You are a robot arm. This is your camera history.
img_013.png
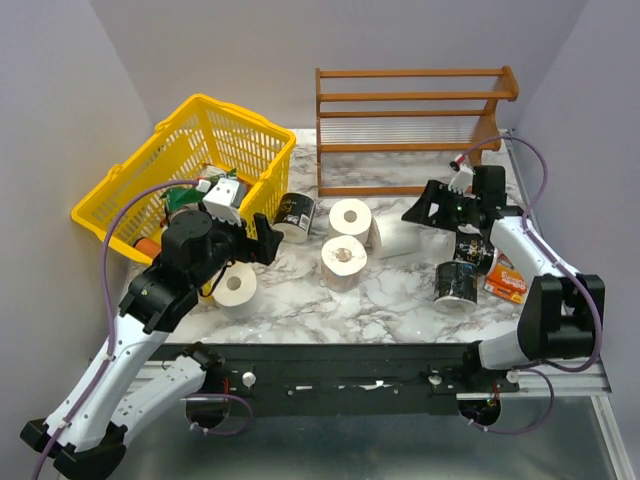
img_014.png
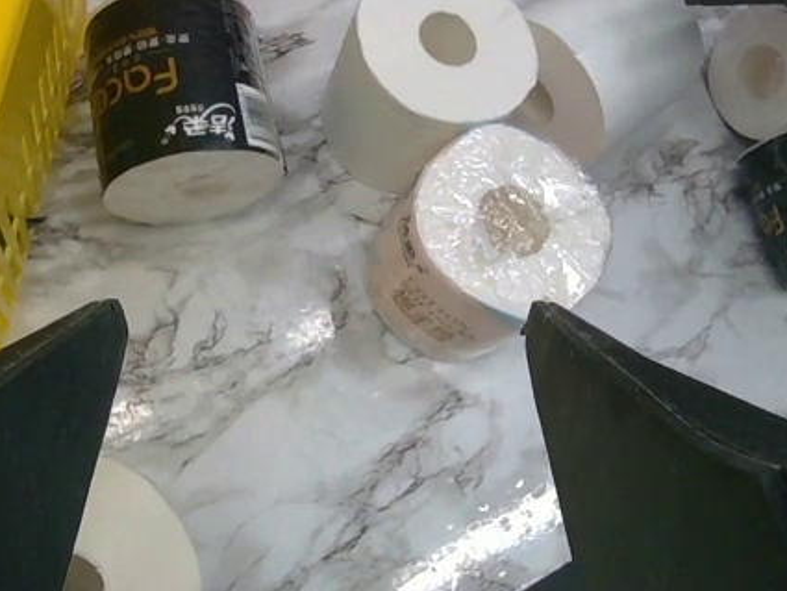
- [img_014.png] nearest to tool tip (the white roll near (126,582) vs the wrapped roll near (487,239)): the white roll
